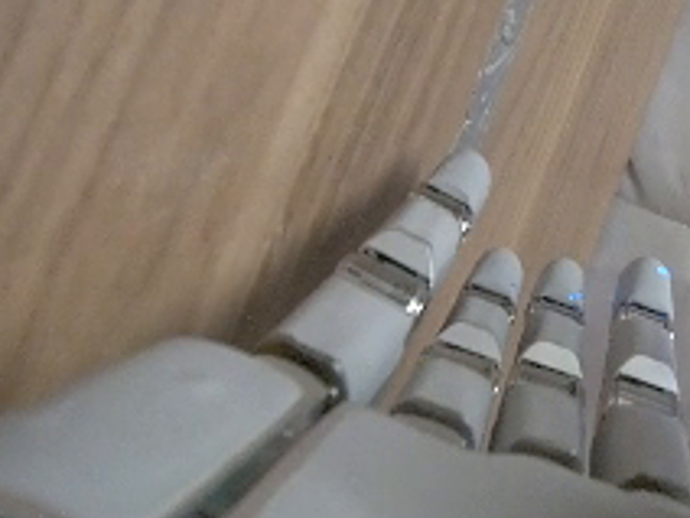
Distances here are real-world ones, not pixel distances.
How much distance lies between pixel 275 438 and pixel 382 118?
0.11 meters

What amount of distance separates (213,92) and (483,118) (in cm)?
11.3

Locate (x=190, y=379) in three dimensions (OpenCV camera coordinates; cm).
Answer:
(-1.4, 1.2, 8.3)

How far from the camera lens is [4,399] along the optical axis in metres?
0.12

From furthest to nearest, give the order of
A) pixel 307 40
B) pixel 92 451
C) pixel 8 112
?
pixel 307 40
pixel 8 112
pixel 92 451

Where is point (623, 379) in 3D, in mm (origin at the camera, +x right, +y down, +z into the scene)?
(54, 22, 133)

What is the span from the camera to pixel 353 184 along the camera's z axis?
0.580 ft

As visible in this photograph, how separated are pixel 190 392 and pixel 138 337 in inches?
2.32

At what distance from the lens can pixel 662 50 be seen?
0.42 m

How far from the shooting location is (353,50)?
0.16 meters

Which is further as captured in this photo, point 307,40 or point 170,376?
point 307,40

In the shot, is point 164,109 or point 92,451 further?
point 164,109

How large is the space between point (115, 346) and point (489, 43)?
0.13 metres

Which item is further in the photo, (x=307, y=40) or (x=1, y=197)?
(x=307, y=40)

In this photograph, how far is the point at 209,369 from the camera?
3.35 inches

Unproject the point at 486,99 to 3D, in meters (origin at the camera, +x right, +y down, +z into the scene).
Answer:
(0.044, -0.045, 0.223)

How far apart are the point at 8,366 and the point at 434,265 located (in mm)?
64

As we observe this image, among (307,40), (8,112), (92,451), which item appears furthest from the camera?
(307,40)

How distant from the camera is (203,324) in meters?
0.15

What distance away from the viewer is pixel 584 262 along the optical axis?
425 mm

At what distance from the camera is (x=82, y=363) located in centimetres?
13.0

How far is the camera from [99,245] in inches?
4.94

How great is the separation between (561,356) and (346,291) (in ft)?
0.17
